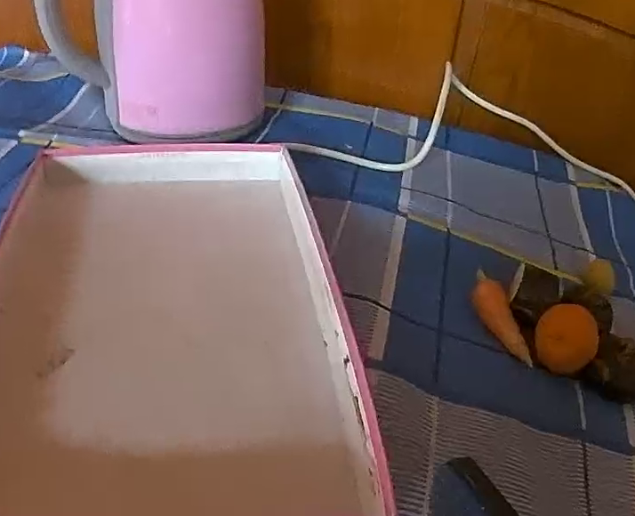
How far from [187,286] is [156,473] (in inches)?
4.89

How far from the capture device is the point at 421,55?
0.557 meters

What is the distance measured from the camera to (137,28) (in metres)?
0.387

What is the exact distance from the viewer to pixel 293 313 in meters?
0.303

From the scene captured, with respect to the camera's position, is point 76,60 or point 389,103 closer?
point 76,60

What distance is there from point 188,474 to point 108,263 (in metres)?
0.153

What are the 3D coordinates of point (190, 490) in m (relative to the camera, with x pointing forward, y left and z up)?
(0.207, 0.050, -0.096)

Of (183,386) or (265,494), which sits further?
(183,386)

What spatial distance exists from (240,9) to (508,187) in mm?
282

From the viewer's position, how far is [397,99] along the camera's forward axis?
23.14 inches

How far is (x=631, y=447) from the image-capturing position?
273 mm

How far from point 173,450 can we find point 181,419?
0.018 meters

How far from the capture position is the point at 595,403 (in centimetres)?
29.6

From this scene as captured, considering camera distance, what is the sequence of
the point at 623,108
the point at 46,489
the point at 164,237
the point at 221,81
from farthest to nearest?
the point at 623,108
the point at 221,81
the point at 164,237
the point at 46,489

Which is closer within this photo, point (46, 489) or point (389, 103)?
point (46, 489)

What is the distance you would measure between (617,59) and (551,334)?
0.381m

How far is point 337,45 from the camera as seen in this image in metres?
0.568

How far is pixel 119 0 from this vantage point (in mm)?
375

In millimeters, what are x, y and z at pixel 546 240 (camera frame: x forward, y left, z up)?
(431, -194, 17)

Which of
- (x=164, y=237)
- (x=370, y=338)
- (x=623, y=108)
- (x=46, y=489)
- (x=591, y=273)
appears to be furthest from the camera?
(x=623, y=108)

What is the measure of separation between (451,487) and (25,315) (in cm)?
25.4

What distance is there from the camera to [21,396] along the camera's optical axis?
0.228 meters

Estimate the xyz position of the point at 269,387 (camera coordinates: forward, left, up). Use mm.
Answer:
(260, 22, -63)
